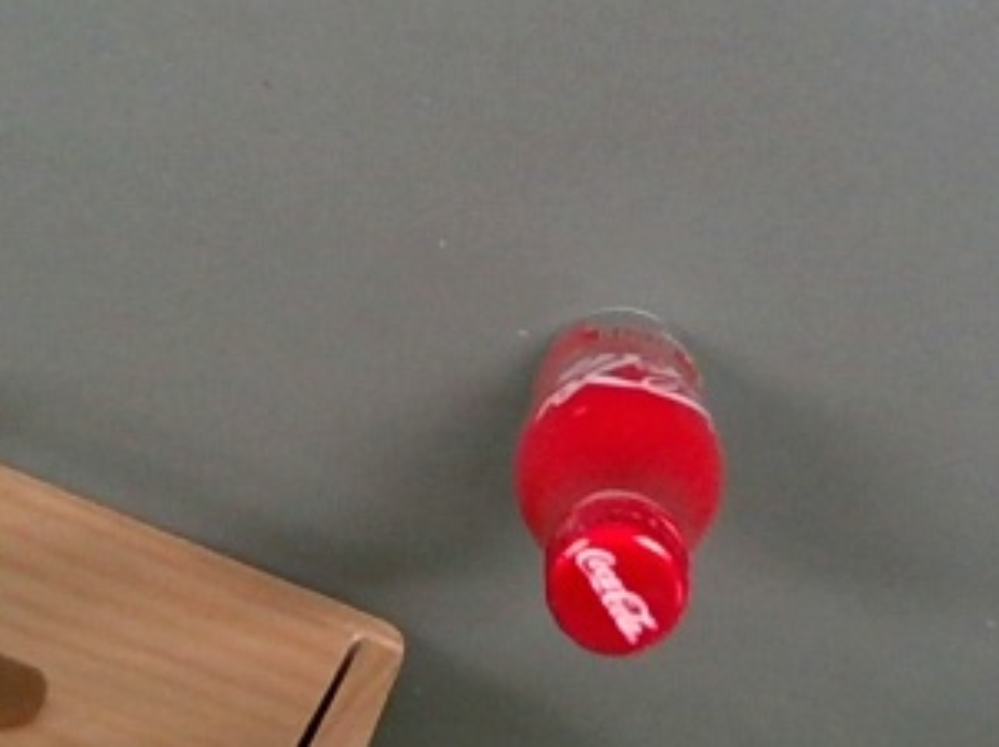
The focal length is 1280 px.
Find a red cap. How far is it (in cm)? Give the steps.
Location: (616, 560)
Edges: (616, 494), (616, 652)
Span in pixels = 652 − 494 = 158 px
Actual span ≈ 3.1 cm
Depth = focal length × actual span ÷ span in pixels = 1280 × 3.1 ÷ 158 = 25.1 cm
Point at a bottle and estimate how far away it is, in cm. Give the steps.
Location: (616, 454)
Edges: (517, 482), (719, 482)
Span in pixels = 719 − 517 = 202 px
Actual span ≈ 4.9 cm
Depth = focal length × actual span ÷ span in pixels = 1280 × 4.9 ÷ 202 = 31.0 cm
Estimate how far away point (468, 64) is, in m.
0.404
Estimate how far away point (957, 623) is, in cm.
44.6
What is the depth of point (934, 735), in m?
0.454
